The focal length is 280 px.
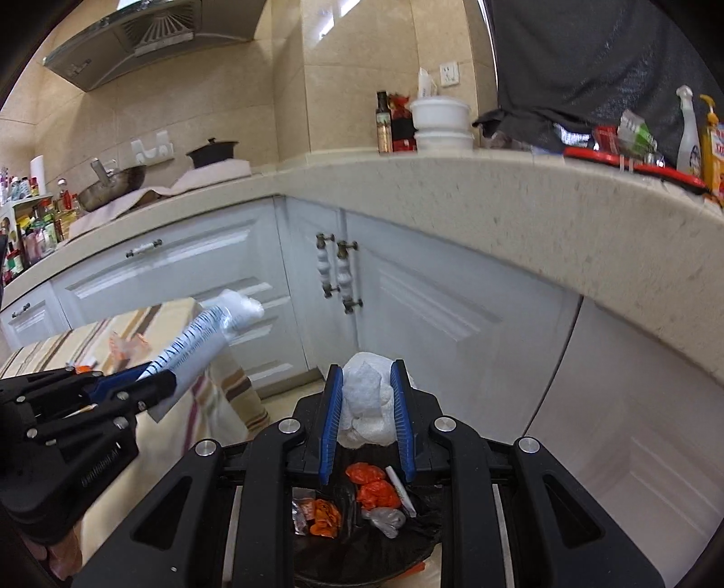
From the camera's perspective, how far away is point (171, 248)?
1.988ft

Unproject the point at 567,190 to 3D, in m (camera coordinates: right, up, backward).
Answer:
(0.091, 0.051, -0.093)

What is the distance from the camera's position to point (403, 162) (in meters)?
0.19

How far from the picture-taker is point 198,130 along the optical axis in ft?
2.90

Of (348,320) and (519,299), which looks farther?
(348,320)

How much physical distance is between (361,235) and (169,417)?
1.068 ft

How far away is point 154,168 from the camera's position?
849mm

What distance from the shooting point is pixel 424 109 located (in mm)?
622

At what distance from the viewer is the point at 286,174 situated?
534mm

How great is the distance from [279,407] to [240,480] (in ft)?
3.18

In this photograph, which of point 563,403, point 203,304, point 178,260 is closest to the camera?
point 563,403

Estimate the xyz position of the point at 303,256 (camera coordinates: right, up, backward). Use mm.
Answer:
(-158, 120, -686)

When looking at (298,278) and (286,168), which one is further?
(286,168)

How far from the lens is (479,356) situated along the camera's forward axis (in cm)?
23.0

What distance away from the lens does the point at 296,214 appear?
64.0cm

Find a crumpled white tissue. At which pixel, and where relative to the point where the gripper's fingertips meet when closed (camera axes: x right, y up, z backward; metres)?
(366,398), offset (-0.001, -0.002, 0.021)

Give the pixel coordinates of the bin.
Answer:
(362, 543)

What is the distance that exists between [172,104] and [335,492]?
1491 millimetres

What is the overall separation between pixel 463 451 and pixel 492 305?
16.0 centimetres
